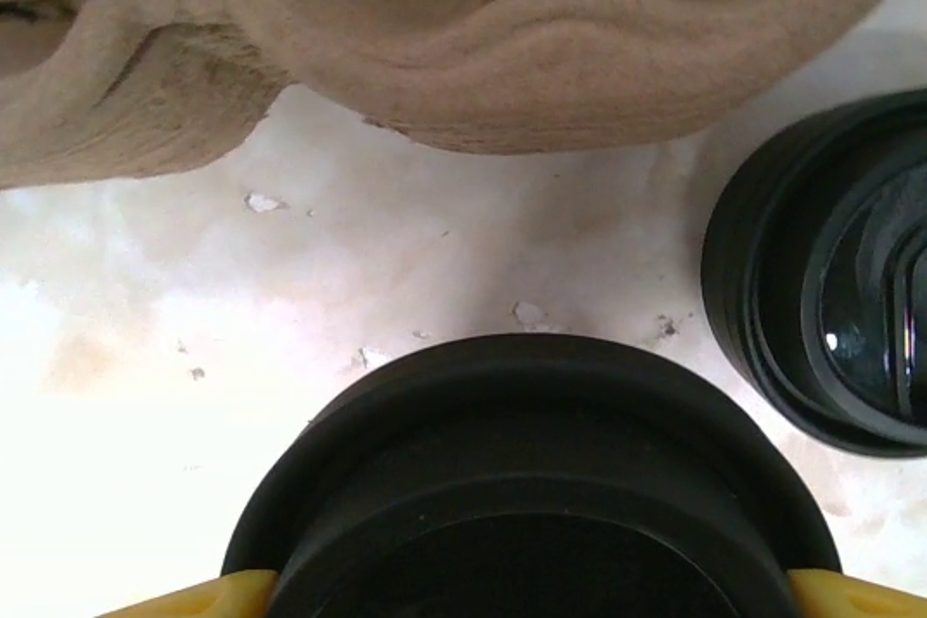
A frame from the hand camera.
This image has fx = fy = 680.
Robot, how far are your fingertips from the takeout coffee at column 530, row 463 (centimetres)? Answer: ~2.9cm
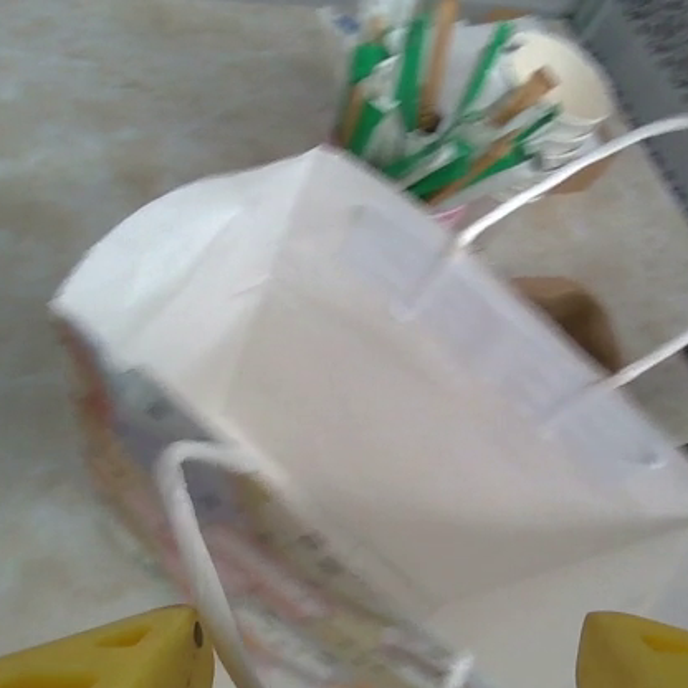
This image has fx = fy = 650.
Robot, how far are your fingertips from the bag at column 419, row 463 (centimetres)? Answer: ~24.5cm
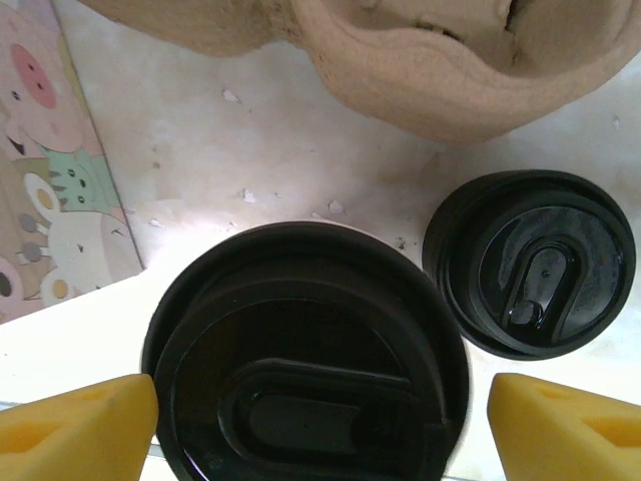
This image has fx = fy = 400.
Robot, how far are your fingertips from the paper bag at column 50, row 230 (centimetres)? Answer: ~13.8cm
